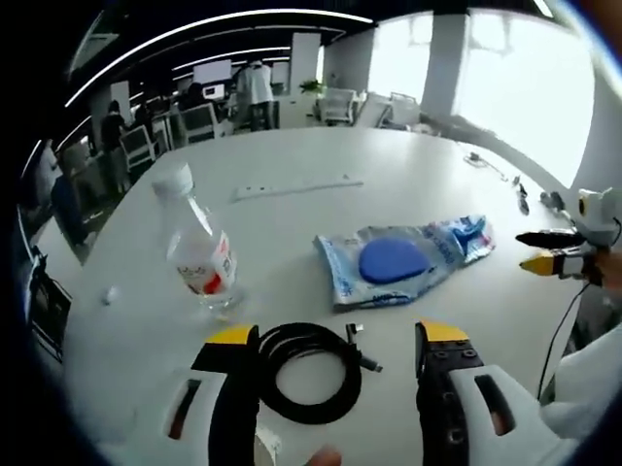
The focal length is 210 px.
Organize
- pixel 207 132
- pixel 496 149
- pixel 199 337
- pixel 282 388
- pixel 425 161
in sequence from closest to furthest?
pixel 282 388, pixel 199 337, pixel 425 161, pixel 496 149, pixel 207 132

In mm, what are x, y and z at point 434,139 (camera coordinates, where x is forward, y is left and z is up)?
(1023, -632, 601)

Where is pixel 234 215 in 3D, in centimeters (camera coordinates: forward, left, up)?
(35.9, 18.0, 4.5)

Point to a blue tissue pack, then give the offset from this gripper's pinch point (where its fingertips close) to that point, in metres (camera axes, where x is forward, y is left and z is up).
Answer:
(468, 236), offset (0.200, -0.263, 0.055)

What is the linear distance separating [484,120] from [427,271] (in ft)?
8.391

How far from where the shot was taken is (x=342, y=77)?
4087mm

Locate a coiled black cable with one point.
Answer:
[308,372]

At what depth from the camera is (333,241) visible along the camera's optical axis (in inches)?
11.82

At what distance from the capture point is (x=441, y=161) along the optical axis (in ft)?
2.302

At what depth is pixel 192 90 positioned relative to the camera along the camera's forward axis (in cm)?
195.7

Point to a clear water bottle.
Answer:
(200,253)

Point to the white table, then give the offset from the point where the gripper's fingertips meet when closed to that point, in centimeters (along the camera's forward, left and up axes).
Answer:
[292, 224], offset (22.3, 6.2, 7.5)

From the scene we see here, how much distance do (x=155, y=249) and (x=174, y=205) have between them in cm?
26.9

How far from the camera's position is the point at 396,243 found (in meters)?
0.311

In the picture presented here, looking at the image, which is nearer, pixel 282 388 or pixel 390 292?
pixel 282 388

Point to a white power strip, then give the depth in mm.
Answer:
(296, 186), 445 mm

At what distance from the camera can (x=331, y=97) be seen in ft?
8.554

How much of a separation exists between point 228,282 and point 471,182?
2.527 feet

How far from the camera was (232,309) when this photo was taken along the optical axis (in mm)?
203

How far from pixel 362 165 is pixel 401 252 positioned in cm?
35.2

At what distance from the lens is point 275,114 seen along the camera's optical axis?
248.9 centimetres

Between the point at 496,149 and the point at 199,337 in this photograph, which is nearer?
the point at 199,337
